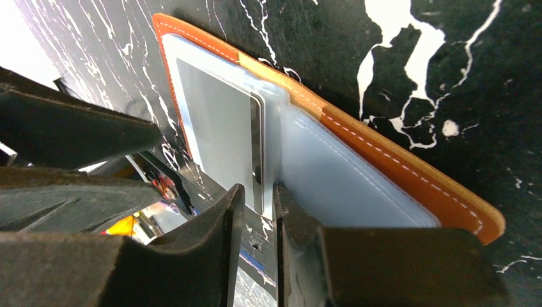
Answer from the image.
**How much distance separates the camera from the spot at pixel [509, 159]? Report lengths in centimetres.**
roughly 6.7 centimetres

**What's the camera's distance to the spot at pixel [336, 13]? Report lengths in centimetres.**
roughly 7.7 centimetres

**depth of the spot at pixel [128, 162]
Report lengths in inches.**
roughly 14.0 inches

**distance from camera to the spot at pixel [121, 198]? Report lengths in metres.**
roughly 0.131 metres

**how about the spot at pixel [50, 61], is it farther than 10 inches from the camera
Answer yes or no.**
yes

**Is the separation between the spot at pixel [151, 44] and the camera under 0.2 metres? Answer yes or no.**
yes

